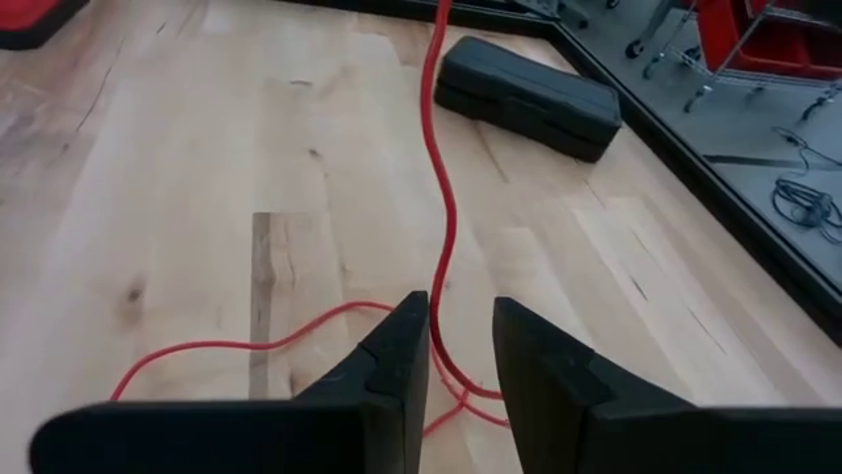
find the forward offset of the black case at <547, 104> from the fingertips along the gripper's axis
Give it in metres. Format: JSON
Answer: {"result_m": 0.268}
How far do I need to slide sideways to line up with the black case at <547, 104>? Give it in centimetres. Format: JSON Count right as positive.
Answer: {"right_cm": 9.1}
